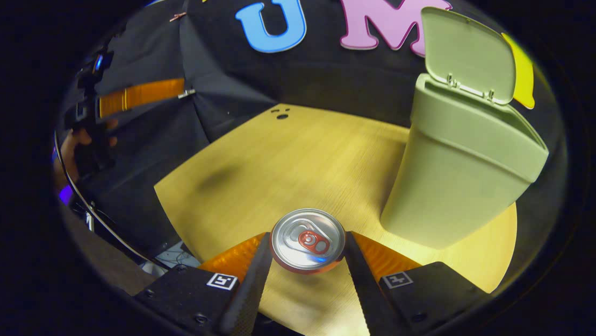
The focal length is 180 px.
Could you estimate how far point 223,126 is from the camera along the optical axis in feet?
2.795

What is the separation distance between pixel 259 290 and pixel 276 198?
1.037 ft

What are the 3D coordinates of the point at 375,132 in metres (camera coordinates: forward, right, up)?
(0.545, 0.271, 0.139)

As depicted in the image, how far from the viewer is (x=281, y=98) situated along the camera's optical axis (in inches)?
31.29

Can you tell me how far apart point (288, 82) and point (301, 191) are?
54.9cm

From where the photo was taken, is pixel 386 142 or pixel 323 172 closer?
pixel 323 172

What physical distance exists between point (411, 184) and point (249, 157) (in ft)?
1.554

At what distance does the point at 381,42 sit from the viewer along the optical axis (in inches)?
12.01

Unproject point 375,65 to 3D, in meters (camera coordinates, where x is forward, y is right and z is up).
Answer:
(0.391, 0.229, 0.351)

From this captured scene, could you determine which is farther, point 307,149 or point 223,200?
point 307,149

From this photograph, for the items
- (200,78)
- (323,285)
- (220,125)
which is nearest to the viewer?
(323,285)

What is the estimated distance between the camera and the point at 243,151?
0.571 metres

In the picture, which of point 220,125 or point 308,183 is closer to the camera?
point 308,183

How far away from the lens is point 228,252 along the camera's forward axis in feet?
0.341

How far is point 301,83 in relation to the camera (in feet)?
2.087

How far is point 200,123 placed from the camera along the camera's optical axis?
74.2 centimetres

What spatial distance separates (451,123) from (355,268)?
0.161 m

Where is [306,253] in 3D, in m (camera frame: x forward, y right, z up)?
(0.117, 0.005, -0.074)

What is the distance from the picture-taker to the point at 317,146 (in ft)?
1.743

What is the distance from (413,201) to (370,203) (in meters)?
0.144

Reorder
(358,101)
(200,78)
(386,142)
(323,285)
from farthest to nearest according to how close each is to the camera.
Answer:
(200,78) > (358,101) > (386,142) > (323,285)

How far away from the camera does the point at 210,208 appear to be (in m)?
0.389

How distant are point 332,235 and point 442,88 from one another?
1.063 feet
